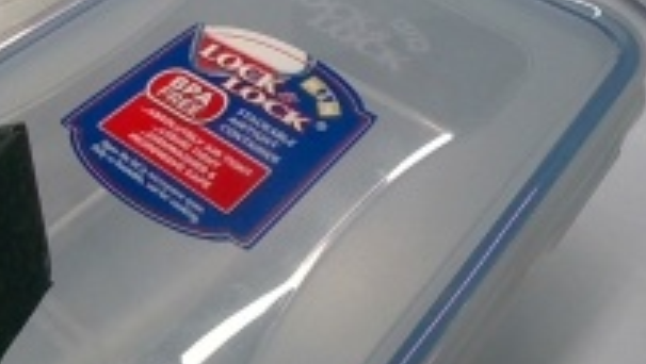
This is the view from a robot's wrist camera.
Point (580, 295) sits 0.20 metres from the camera.
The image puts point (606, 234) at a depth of 0.22 metres.
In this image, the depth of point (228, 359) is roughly 0.17 metres.
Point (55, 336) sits 0.18 metres from the camera.
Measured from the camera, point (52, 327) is 0.18 metres away.
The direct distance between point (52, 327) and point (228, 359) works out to 0.05 metres.
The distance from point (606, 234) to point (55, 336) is 0.16 metres.
